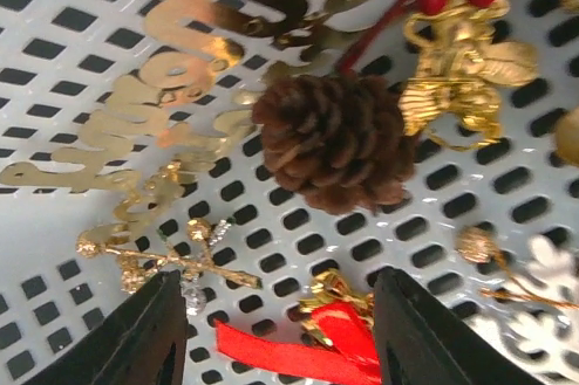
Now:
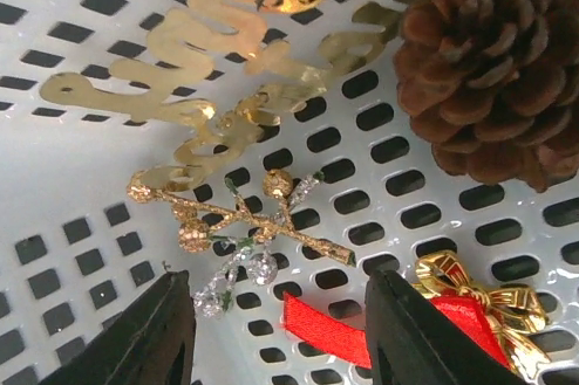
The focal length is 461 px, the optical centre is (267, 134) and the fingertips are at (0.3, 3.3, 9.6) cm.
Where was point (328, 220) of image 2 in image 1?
[242, 255]
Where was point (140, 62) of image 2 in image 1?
[74, 149]
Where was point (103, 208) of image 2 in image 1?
[56, 266]
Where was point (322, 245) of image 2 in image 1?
[240, 276]
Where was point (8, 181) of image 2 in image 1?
out of view
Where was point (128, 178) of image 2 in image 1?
[75, 237]
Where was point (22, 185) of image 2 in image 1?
out of view
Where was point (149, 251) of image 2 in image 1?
[98, 298]
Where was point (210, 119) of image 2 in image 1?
[137, 184]
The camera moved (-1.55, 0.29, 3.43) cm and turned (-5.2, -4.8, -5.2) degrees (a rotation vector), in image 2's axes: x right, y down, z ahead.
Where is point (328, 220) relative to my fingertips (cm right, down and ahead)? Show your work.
In image 1: (242, 255)
Lens distortion: small
With the camera's turn undone = (242, 255) rotated by (5.2, 4.8, 5.2) degrees = (272, 210)
Parallax in x = 272 - 328 = -56 px
Pixels from centre = 272 - 267 = 5 px
Depth = (focal length · move right - pixels from centre · move ahead) / parallax = (461 · (-1.55) - 5 · 3.43) / (-56) = (-714.55 - 17.15) / (-56) = -731.7 / (-56) = 13.1 cm
Right of the camera = (x - centre x) · depth / focal length = (328 - 267) · 13.1 / 461 = 1.7 cm
Down from the camera = (y - centre y) · depth / focal length = (220 - 134) · 13.1 / 461 = 2.4 cm
From the fingertips = (right, down, depth) - fingertips = (1.7, 2.4, 13.1) - (0.3, 3.3, 9.6) = (1.4, -0.9, 3.5) cm
Is that point where the fingertips would close? no
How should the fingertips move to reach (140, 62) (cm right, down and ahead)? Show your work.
In image 1: (74, 149)
Lens distortion: small
With the camera's turn undone = (74, 149) rotated by (5.2, 4.8, 5.2) degrees = (119, 92)
Parallax in y = 92 - 62 = 30 px
Pixels from centre = 92 - 134 = -42 px
Depth = (focal length · move down - pixels from centre · move ahead) / parallax = (461 · 0.29 - (-42) · 3.43) / 30 = (133.69 - (-144.06)) / 30 = 277.75 / 30 = 9.3 cm
Right of the camera = (x - centre x) · depth / focal length = (140 - 267) · 9.3 / 461 = -2.6 cm
Down from the camera = (y - centre y) · depth / focal length = (62 - 134) · 9.3 / 461 = -1.5 cm
From the fingertips = (right, down, depth) - fingertips = (-2.6, -1.5, 9.3) - (0.3, 3.3, 9.6) = (-2.9, -4.8, -0.3) cm
Is that point where the fingertips would close? no
